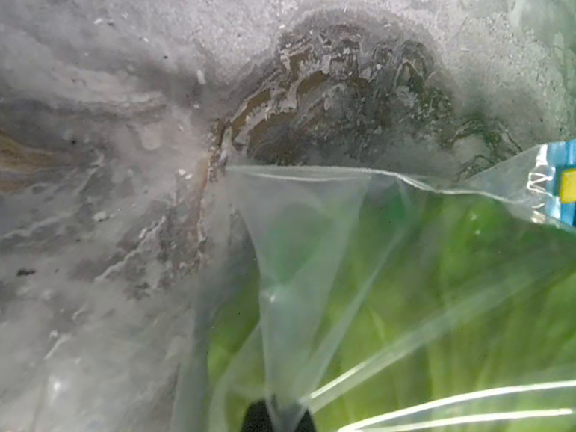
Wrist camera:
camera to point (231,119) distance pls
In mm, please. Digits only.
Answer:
147
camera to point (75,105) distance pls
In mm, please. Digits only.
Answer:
120
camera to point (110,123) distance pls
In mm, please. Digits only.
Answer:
126
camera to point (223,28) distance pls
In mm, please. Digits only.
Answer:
141
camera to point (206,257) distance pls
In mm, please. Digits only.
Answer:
148
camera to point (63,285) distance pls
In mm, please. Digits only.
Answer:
125
